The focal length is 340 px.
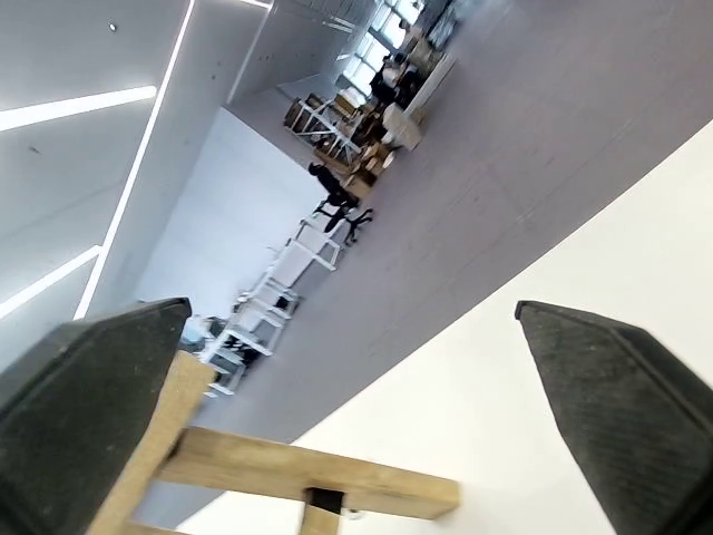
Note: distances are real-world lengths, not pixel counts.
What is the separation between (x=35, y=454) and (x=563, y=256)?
37.7 cm

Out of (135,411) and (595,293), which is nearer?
(135,411)

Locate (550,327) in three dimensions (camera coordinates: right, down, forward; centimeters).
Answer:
(4.8, 1.0, 8.3)

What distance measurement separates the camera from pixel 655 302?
0.760ft

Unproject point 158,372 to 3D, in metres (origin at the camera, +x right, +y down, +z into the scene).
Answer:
(-0.047, 0.021, 0.081)

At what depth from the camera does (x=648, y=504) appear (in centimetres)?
5.4

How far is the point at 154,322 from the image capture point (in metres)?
0.08

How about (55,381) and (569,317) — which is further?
(569,317)

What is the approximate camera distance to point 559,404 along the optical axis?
80 millimetres

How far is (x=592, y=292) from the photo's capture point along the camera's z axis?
10.96 inches

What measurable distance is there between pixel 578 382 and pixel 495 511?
0.21 meters

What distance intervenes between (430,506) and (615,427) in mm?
236

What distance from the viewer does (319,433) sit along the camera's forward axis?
1.702 ft

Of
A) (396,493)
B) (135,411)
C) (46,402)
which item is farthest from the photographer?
(396,493)

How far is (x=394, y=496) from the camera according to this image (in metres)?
0.24

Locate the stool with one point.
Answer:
[279,474]

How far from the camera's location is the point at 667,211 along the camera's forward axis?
10.38 inches

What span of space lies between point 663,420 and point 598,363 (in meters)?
0.01
